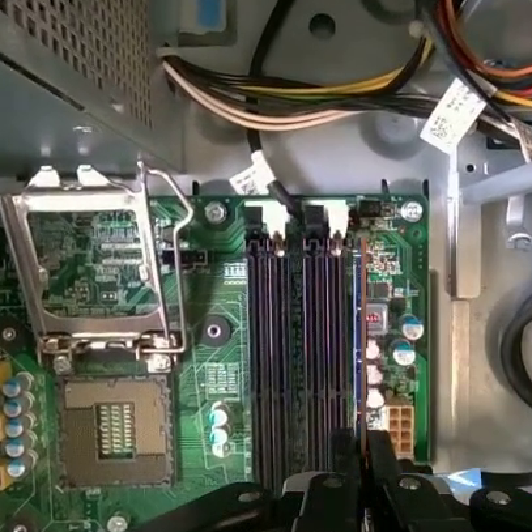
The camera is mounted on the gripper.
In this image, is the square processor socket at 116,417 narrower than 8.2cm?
yes

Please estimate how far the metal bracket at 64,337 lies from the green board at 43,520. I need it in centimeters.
7.2cm

